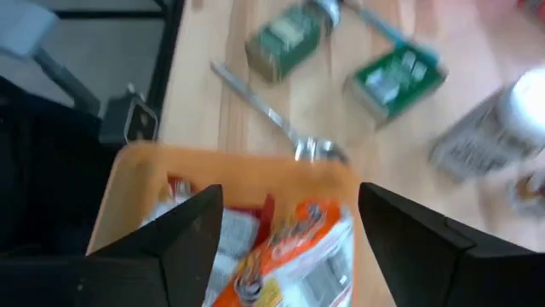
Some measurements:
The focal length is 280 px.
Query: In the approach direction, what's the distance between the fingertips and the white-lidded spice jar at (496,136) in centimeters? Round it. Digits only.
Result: 9
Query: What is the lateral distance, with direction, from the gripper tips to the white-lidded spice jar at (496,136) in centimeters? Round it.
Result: right: 15
